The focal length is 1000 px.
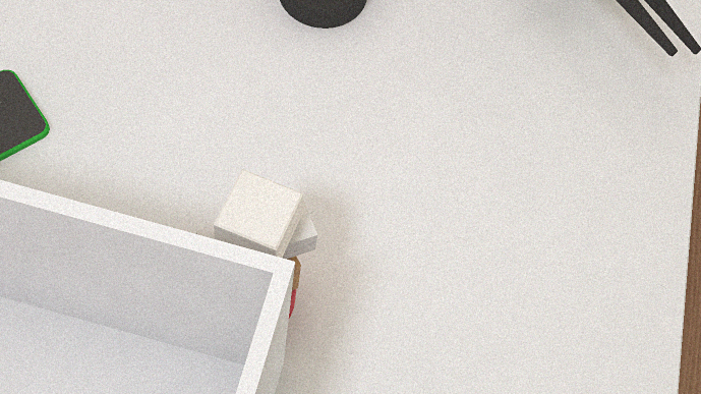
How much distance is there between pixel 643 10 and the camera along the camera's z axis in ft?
2.525

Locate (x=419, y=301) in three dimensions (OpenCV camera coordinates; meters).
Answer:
(0.055, 0.083, 0.791)

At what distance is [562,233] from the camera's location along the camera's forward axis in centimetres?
82.7

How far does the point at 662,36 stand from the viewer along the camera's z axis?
762 millimetres

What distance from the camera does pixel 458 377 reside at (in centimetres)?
76.8

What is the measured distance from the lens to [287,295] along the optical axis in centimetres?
57.5

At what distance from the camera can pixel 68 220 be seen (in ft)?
1.858

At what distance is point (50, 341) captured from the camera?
0.748 m

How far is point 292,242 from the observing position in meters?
0.662

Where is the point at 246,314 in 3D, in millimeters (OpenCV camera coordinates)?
(-67, 75, 638)

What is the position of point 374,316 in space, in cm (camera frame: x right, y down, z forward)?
(1.9, 9.4, 78.3)

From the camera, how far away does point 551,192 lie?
842 mm
